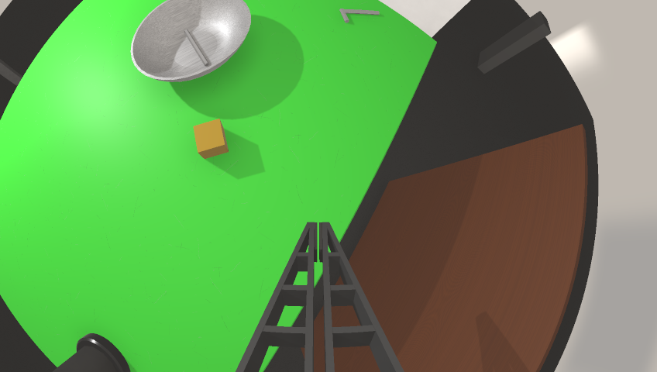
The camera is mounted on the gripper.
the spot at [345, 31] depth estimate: 316 mm.
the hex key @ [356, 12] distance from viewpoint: 321 mm.
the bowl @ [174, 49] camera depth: 243 mm.
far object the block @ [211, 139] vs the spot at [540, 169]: The spot at [540, 169].
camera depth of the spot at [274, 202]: 262 mm.
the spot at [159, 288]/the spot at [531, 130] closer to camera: The spot at [159, 288].
